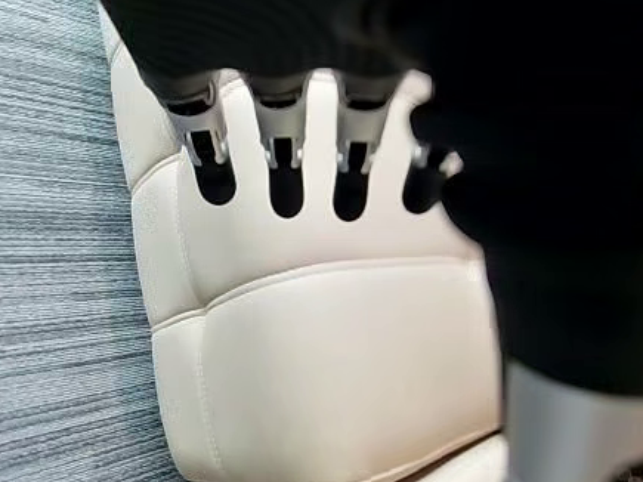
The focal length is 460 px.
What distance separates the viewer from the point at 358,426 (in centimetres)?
36.0

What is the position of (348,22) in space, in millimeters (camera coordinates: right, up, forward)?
(4, 33, 73)

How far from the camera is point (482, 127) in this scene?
63 mm

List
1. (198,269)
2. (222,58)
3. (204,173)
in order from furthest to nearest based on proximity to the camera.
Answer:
(198,269)
(204,173)
(222,58)

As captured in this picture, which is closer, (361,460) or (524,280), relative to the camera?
(524,280)

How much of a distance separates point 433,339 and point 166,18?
337 mm

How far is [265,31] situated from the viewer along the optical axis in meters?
0.080

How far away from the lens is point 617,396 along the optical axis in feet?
0.207

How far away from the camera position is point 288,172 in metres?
0.180

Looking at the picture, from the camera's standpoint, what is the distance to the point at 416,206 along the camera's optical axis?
0.179 m

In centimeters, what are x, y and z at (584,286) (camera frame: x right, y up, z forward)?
(3.5, -0.6, 6.0)

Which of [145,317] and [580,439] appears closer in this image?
[580,439]

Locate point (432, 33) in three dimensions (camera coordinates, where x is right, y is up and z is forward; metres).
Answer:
(0.015, 0.027, 0.062)

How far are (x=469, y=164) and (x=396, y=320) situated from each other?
313 mm

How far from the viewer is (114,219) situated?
657 mm

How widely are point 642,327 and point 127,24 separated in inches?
3.65

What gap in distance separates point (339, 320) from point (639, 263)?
326 millimetres

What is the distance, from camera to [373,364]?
1.193 feet

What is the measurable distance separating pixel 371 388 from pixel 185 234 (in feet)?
0.906

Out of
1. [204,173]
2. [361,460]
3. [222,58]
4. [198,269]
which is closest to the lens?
[222,58]

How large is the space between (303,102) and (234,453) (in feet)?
1.332

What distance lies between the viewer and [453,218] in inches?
2.92

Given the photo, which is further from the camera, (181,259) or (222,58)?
(181,259)
